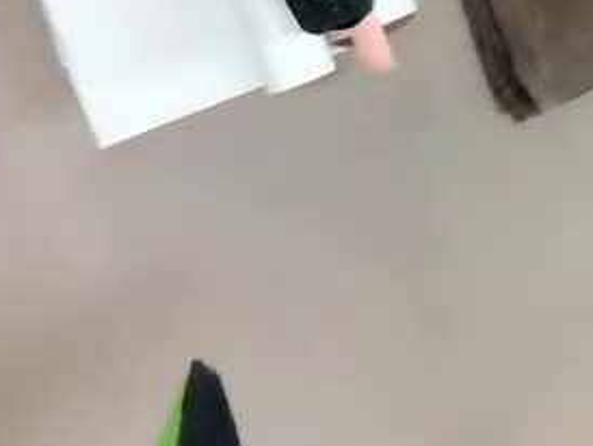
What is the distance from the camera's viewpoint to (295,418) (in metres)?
0.374

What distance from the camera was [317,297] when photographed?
0.378 m

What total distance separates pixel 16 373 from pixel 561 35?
35.6 centimetres

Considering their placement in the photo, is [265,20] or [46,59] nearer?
[265,20]

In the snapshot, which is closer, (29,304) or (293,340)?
(29,304)

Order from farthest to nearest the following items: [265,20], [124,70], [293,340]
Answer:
1. [293,340]
2. [124,70]
3. [265,20]

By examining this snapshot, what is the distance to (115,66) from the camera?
306mm

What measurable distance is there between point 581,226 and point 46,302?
0.323 metres

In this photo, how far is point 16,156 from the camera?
308mm

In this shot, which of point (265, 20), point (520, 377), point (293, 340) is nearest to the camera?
point (265, 20)

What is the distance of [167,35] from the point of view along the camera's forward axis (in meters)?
0.292

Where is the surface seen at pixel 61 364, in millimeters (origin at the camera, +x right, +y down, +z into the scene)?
(-100, 60, 319)

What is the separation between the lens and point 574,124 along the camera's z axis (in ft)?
1.521

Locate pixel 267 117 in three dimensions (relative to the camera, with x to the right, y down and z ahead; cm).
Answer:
(-1.4, -4.9, 36.4)

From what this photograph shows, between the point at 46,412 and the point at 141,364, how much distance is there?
47 mm

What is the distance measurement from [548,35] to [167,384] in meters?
0.293

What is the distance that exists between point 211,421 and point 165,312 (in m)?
0.212

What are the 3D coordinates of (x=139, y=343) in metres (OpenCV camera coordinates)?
(-0.069, 0.052, 0.336)

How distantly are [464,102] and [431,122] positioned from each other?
1.04 inches

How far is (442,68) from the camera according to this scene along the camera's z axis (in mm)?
412

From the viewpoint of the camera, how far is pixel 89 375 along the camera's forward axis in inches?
12.82

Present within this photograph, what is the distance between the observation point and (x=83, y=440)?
1.062ft

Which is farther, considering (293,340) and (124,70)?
(293,340)
